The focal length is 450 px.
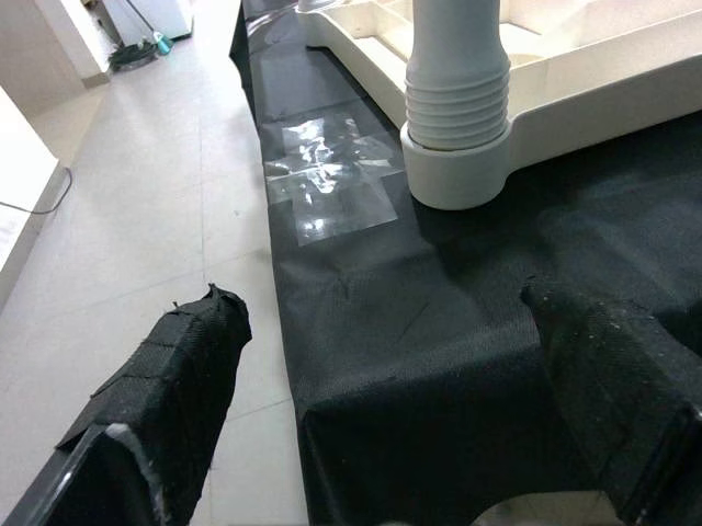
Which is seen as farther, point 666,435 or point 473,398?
point 473,398

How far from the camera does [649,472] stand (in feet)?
0.212

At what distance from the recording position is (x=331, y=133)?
1.036ft

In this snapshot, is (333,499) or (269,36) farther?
(269,36)

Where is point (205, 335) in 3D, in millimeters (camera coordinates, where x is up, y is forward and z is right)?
(-13, 80, -27)

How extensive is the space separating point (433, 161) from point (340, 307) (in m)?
0.079

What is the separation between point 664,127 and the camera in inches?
9.12

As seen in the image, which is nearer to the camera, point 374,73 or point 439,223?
point 439,223

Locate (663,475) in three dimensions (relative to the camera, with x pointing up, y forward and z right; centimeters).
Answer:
(-3.0, 6.3, 4.4)

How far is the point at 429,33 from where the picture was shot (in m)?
0.177

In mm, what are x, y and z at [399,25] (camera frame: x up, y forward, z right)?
(211, 390, 39)

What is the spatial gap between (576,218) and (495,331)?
7.4cm

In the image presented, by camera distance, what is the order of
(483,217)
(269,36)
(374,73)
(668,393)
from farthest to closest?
(269,36)
(374,73)
(483,217)
(668,393)

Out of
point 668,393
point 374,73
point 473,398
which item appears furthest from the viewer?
point 374,73

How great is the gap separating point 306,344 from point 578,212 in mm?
135

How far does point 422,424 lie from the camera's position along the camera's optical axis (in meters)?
0.158

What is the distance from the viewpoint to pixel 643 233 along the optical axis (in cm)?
18.3

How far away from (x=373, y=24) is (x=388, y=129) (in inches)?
7.68

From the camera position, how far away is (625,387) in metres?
0.069

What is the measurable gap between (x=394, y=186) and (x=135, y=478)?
20.8cm

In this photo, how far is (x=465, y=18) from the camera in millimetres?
168

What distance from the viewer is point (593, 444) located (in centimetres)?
7.7

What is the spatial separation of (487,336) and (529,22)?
0.329 m
